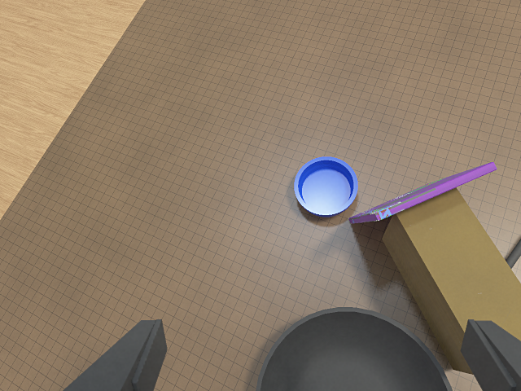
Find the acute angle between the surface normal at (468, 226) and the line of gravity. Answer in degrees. 0
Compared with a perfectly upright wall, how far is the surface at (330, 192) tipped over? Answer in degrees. 90
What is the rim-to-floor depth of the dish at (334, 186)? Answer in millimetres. 13
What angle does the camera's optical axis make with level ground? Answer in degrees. 67
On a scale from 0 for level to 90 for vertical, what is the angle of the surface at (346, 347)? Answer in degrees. 22
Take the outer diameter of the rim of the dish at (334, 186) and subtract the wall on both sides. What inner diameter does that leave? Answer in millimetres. 46
